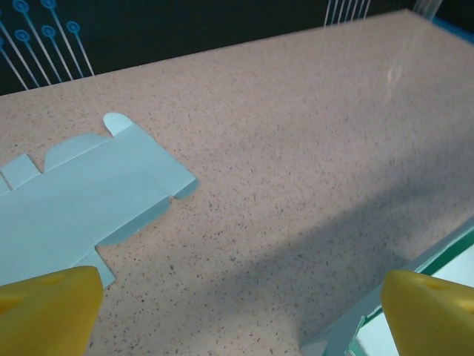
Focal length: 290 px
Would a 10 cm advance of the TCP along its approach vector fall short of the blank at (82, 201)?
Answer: Yes.
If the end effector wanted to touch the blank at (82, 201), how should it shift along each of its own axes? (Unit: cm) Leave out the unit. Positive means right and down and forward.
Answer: -19, 11, 23
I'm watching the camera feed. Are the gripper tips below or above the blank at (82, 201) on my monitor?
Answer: Below.
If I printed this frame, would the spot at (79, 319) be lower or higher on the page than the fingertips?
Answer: Lower.
